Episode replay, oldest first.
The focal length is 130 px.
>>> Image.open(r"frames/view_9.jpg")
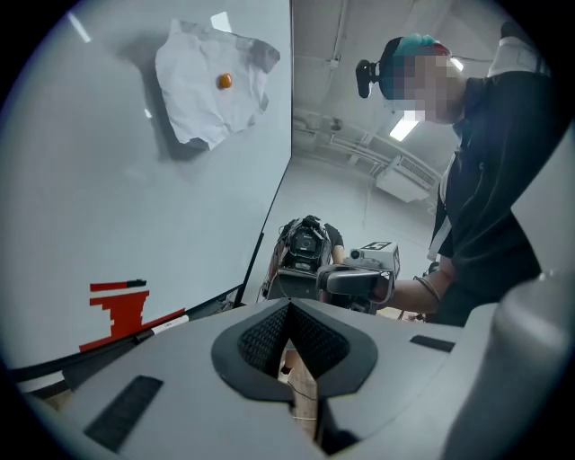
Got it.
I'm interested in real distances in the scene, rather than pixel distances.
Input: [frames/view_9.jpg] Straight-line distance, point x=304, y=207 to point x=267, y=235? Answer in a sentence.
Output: Going straight from point x=304, y=207 to point x=267, y=235 covers 0.82 metres.
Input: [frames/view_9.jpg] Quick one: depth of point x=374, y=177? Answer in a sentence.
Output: The distance between the lens and point x=374, y=177 is 2.52 metres.
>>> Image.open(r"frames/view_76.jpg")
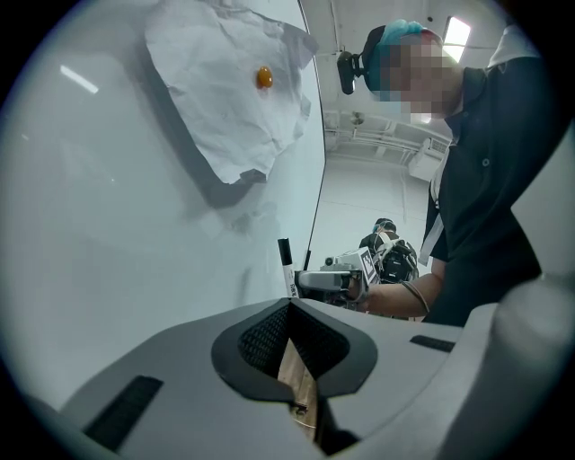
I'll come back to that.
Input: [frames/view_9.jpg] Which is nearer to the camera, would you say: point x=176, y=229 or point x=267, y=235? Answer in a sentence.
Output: In the depth comparison of point x=176, y=229 and point x=267, y=235, the closer one is point x=176, y=229.
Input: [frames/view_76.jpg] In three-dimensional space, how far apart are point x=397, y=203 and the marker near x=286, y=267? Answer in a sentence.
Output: The vector from point x=397, y=203 to the marker near x=286, y=267 has a length of 2.67 metres.
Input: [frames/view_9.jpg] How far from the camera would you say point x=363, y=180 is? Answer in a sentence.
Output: In camera coordinates, point x=363, y=180 has a depth of 2.53 metres.
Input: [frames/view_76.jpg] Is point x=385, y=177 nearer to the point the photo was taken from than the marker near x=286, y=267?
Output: No.
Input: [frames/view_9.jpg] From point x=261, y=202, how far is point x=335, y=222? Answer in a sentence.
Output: Measured in 3D, the distance from point x=261, y=202 to point x=335, y=222 is 2.00 metres.
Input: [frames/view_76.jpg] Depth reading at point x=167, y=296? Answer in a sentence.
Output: The range from the camera to point x=167, y=296 is 0.07 metres.
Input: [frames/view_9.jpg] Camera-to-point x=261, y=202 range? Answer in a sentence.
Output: The camera is separated from point x=261, y=202 by 0.62 metres.
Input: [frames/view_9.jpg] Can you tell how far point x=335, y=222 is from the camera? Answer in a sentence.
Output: Point x=335, y=222 sits 2.35 metres from the camera.
